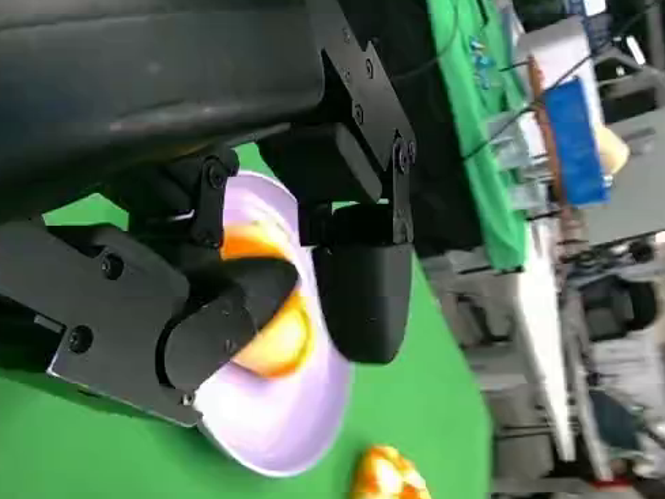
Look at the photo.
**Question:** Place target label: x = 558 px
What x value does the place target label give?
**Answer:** The place target label gives an x value of 558 px.

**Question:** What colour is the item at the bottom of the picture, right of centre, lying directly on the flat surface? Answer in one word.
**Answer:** Orange

**Question:** Give me the depth of the point at (298, 360). Give it in metres. Round it.
**Answer:** 0.34 m

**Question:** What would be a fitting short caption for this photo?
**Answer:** Black gripper above a dish

**Question:** closest to cam between the plate at pixel (287, 437) and the point at (657, 363)?
**Answer:** the plate at pixel (287, 437)

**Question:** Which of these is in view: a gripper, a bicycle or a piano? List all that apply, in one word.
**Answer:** Gripper

